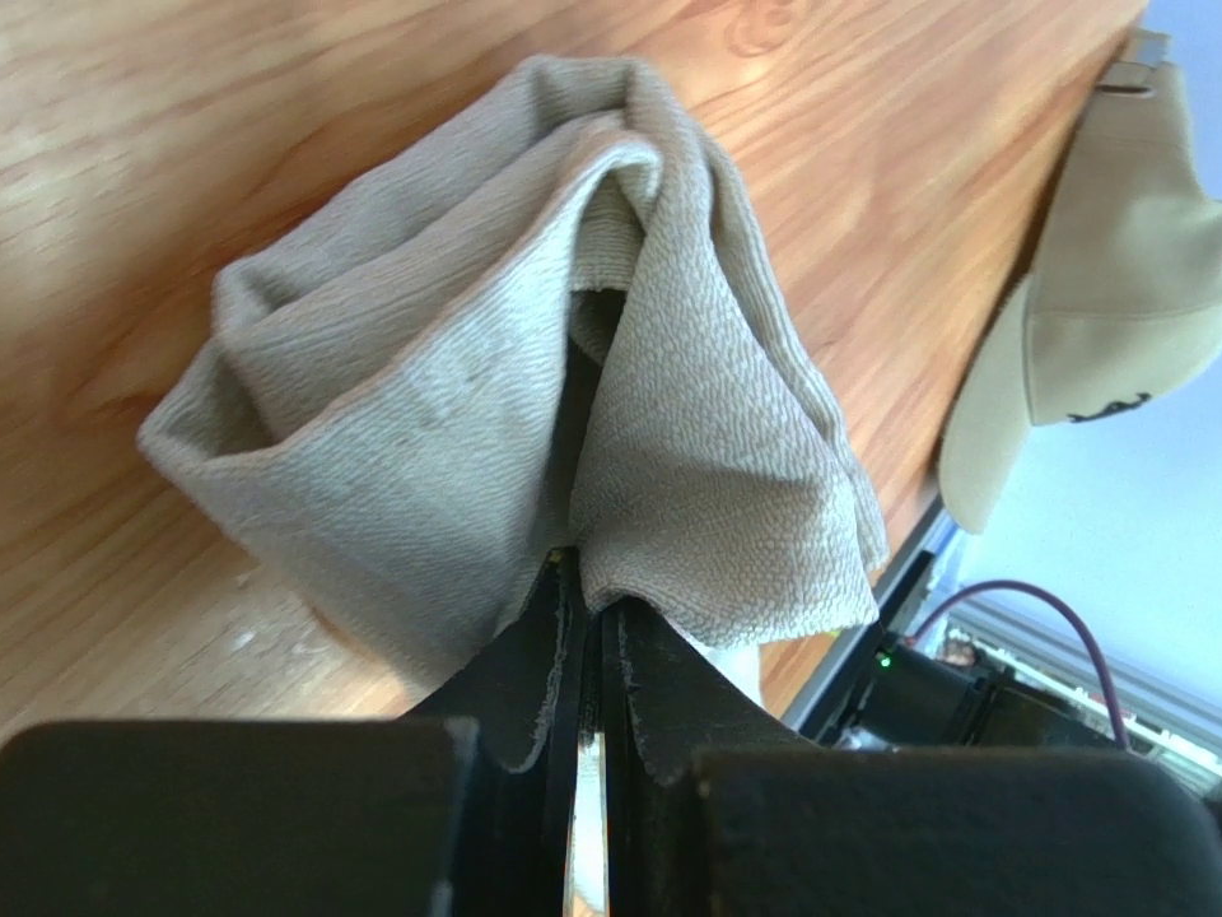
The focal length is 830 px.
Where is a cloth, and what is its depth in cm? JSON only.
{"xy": [499, 380], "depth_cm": 10.5}
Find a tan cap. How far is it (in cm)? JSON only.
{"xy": [1122, 313], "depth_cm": 42.0}
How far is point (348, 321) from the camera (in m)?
0.097
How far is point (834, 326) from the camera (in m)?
0.261
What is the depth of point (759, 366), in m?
0.118
